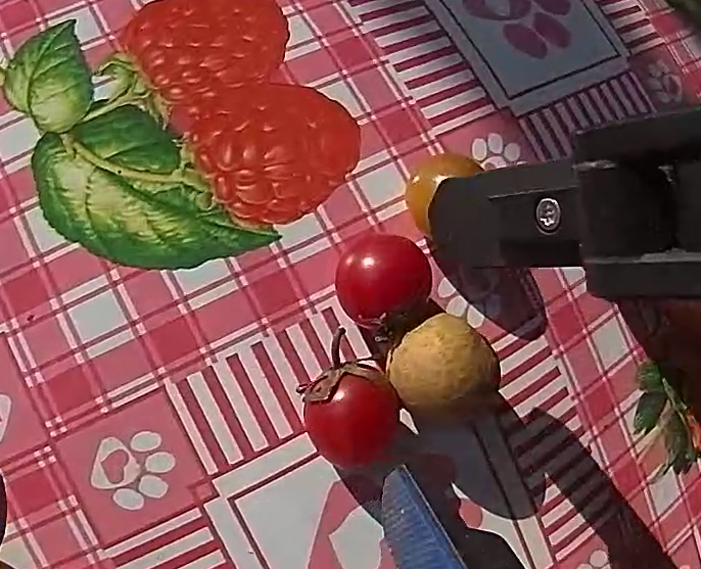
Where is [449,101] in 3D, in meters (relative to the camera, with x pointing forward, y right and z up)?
(0.177, 0.030, 0.052)

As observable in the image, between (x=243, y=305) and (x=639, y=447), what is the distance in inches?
4.94

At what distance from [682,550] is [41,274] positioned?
0.679 feet

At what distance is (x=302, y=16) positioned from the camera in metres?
0.170

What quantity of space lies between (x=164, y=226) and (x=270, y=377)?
1.73 inches

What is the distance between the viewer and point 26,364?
0.423 feet

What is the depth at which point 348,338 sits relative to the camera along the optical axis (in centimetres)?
15.4

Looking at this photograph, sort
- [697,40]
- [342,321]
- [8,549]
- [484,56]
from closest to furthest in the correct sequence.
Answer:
[8,549]
[342,321]
[484,56]
[697,40]

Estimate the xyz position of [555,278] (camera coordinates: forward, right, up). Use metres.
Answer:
(0.175, 0.059, 0.002)

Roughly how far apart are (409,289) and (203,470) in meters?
0.062

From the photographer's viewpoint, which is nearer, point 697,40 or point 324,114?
point 324,114

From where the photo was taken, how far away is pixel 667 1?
22.7 cm

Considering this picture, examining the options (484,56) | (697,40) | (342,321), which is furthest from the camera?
(697,40)

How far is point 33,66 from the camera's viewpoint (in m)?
0.144

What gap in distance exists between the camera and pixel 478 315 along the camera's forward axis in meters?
0.165

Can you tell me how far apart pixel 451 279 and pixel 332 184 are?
0.129ft

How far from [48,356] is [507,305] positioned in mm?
117

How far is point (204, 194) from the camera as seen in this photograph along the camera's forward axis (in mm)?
150

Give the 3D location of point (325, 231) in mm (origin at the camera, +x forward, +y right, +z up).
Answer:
(158, -6, 13)

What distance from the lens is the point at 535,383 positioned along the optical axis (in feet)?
0.545

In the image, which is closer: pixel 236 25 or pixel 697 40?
pixel 236 25

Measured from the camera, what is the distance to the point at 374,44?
17.4cm

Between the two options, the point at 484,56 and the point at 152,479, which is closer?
the point at 152,479
